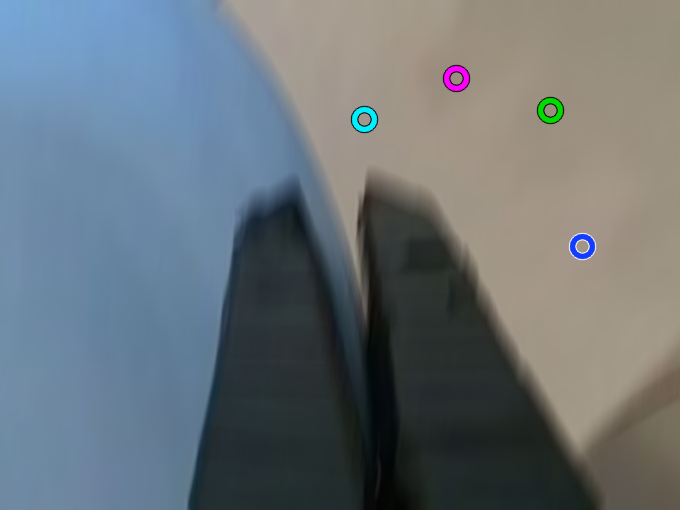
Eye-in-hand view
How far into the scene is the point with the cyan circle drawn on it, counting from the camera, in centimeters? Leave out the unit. 32.1
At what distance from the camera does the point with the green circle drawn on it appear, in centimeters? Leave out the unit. 34.2
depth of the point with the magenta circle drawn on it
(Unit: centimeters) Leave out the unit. 33.9
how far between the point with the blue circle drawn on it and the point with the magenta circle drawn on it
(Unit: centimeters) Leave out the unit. 7.4
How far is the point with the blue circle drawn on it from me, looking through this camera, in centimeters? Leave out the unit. 31.8
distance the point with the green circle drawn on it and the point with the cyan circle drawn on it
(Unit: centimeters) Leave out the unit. 7.0
